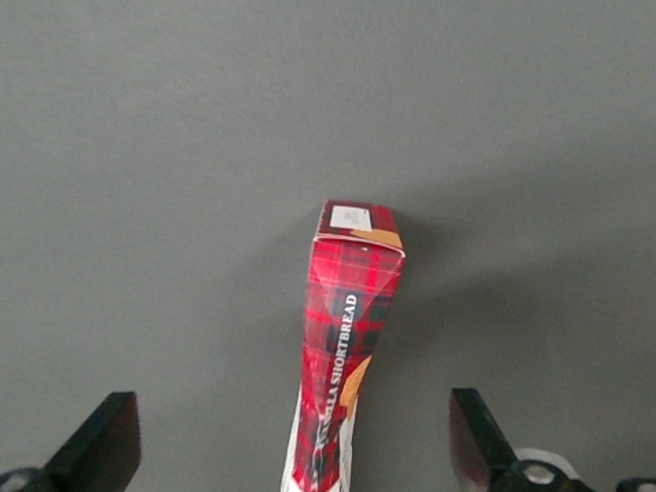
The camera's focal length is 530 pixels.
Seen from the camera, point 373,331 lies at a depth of 23.3 centimeters.
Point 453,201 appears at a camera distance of 32.8 centimeters.
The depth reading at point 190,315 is 34.6 centimeters.
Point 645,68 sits 30.9 centimeters from the camera.
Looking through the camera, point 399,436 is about 36.7 centimeters away.
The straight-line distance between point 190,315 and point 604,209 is 27.0 centimeters.
